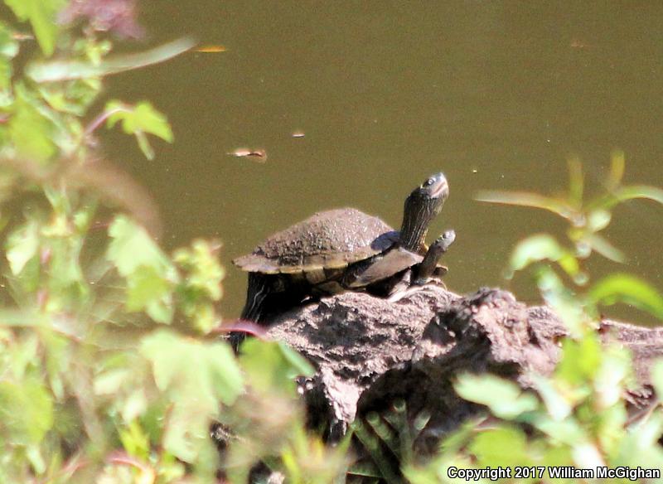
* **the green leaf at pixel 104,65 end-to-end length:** 11.0 cm
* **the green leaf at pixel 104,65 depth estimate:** 97.2 cm
